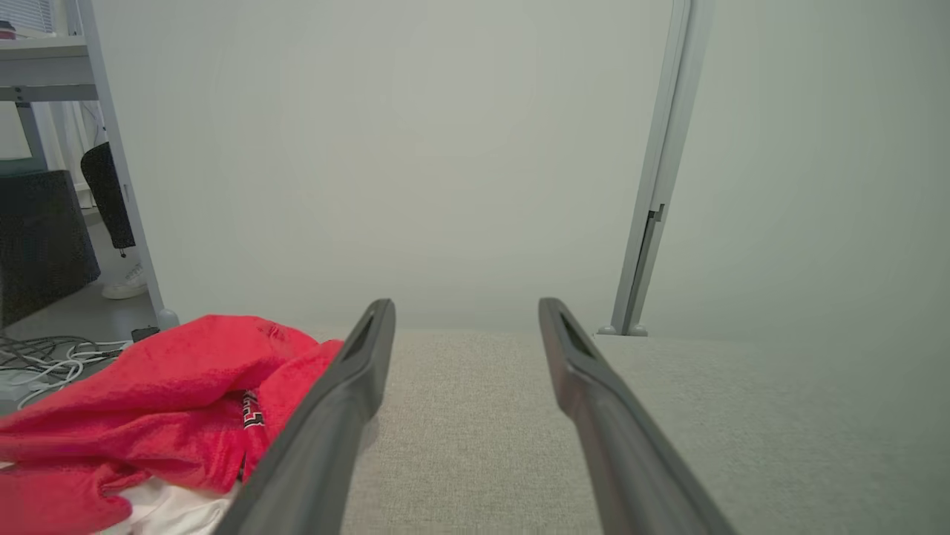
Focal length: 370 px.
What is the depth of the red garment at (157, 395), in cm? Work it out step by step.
Physical span ≈ 9.6 cm
Opposite edges: (138, 342), (190, 487)
Span in pixels = √((190 − 138)² + (487 − 342)²) = 154 px
Depth = focal length × physical span ÷ span in pixels = 370 × 9.6 ÷ 154 = 23.1 cm
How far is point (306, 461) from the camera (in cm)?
6.1
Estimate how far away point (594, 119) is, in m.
0.635
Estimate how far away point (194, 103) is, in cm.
61.3
